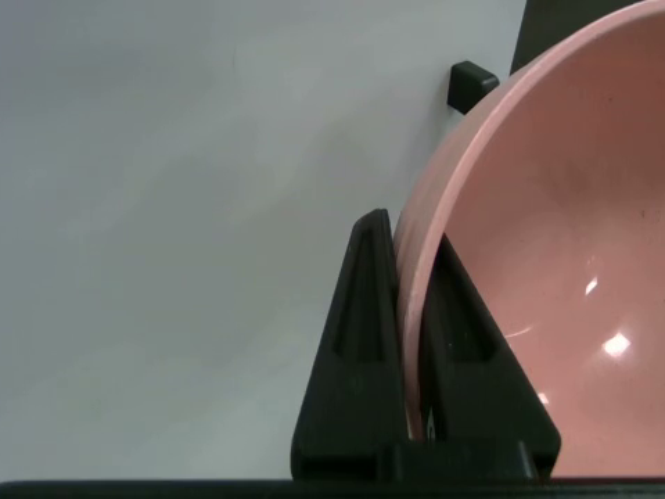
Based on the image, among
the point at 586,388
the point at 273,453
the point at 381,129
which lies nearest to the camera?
the point at 586,388

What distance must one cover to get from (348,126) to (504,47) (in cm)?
9.7

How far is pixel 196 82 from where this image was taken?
0.147 metres

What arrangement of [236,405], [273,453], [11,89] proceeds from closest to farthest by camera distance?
1. [11,89]
2. [236,405]
3. [273,453]

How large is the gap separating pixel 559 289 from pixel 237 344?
0.152 m

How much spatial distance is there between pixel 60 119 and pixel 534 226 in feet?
0.498

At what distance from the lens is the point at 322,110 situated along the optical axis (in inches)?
7.11

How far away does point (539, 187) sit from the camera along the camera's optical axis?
0.492 ft

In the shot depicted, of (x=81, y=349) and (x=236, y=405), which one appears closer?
(x=81, y=349)

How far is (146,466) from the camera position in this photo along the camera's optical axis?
0.247m

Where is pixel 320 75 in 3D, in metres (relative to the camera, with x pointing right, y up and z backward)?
(-0.004, 0.065, -0.171)

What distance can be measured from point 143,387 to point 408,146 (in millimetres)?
167

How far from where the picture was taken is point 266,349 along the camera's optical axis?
0.249 meters

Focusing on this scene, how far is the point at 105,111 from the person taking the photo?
0.453 ft

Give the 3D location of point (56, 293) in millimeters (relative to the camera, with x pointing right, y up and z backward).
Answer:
(-94, -15, -162)

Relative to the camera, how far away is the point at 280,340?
25.1cm

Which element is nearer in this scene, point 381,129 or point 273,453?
point 381,129

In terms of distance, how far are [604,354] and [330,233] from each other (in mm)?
130

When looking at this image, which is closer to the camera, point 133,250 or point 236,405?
point 133,250

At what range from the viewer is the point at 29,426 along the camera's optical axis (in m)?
0.189

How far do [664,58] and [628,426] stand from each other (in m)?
0.123

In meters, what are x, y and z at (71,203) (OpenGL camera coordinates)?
(-0.081, 0.014, -0.148)

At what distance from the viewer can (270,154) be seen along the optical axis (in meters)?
0.179
